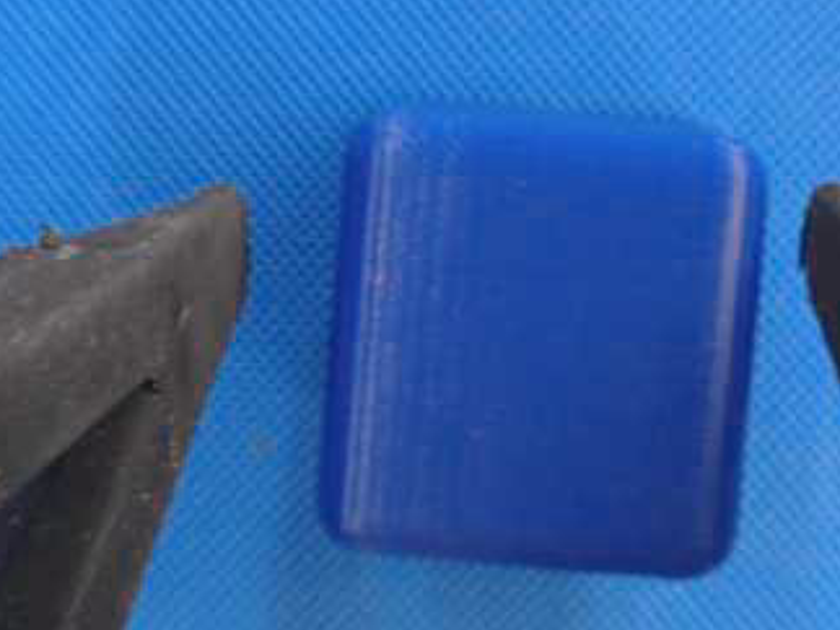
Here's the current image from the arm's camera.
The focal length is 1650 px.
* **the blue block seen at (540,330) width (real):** 4 centimeters
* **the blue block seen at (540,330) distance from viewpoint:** 14 centimeters
